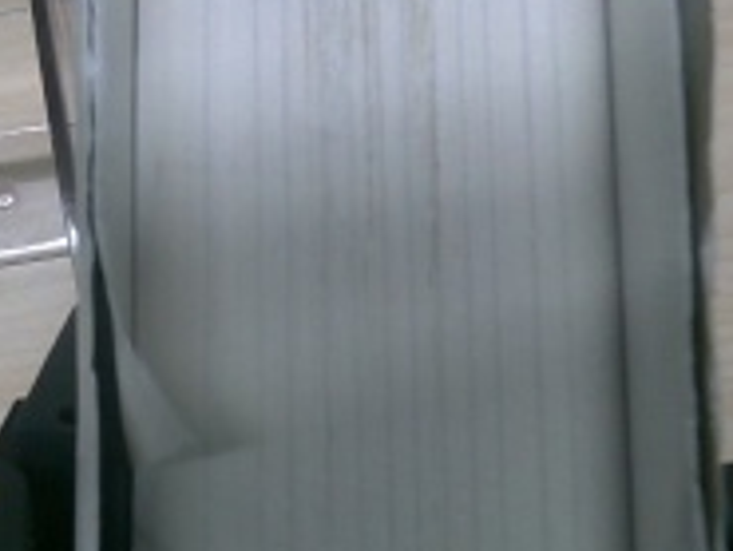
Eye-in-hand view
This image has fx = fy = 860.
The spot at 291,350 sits 0.068 meters from the camera.
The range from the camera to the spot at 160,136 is 0.068 meters.
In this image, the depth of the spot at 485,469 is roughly 0.070 meters.
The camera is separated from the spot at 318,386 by 0.068 meters.
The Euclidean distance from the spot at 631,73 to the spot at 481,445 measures 0.032 meters.
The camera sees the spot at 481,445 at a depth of 0.070 meters.
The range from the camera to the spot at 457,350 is 0.070 meters.
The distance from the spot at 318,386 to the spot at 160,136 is 0.024 meters.
